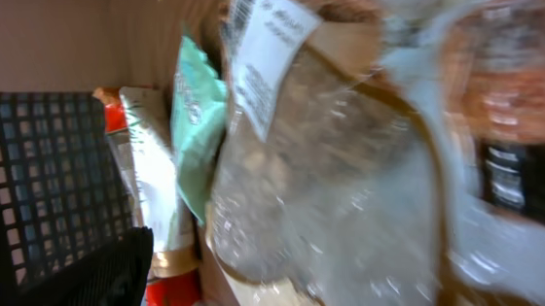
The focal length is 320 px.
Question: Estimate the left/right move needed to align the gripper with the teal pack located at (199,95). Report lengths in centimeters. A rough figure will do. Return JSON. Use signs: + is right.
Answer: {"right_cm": -5}

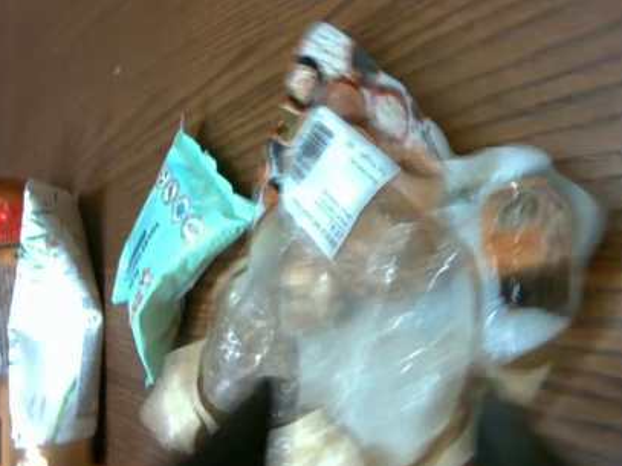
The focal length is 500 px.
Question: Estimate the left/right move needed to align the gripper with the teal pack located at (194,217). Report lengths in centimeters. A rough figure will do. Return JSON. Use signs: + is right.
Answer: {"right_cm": -9}

